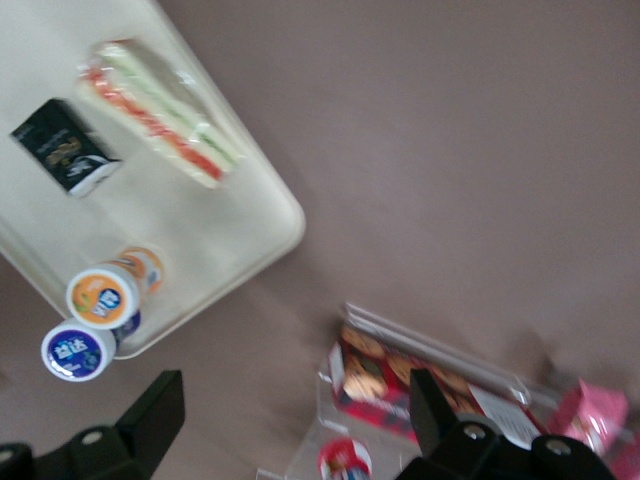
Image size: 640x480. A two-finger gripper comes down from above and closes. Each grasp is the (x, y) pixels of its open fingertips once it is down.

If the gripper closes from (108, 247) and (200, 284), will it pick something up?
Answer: No

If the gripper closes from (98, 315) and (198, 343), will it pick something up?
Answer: No

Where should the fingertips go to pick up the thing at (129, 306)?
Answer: [[52, 296], [154, 329]]

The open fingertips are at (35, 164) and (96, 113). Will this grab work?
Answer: Yes

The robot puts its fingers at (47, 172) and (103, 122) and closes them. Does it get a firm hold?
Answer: Yes

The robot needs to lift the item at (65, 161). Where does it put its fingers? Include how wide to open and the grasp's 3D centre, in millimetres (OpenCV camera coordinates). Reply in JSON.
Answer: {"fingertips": [[31, 160], [93, 109]], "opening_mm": 78, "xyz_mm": [-247, -100, 359]}

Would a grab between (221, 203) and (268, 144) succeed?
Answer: No

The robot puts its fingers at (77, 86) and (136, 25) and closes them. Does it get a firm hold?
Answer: No

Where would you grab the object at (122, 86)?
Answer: [[136, 143], [188, 76]]

